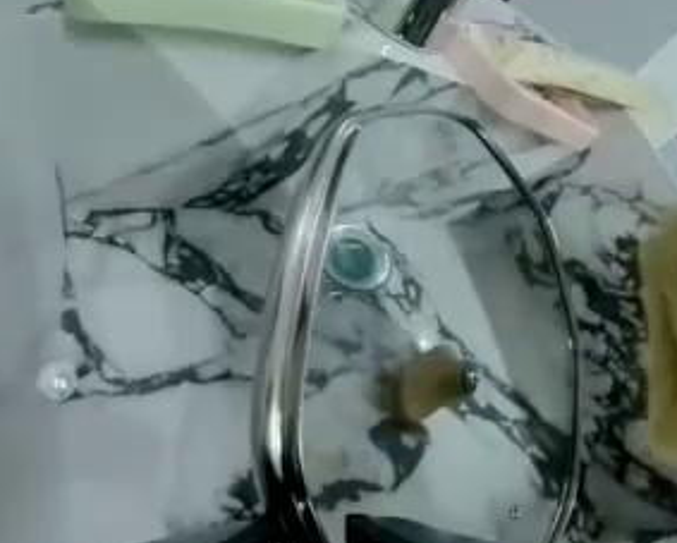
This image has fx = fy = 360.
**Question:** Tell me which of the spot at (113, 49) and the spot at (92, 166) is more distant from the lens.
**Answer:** The spot at (92, 166).

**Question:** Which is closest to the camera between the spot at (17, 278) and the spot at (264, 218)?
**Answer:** The spot at (17, 278).

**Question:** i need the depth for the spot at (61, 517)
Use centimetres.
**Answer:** 11.4 cm.

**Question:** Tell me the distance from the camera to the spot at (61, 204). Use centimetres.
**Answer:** 18.7 cm.

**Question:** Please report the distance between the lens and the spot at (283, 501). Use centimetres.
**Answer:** 8.7 cm.

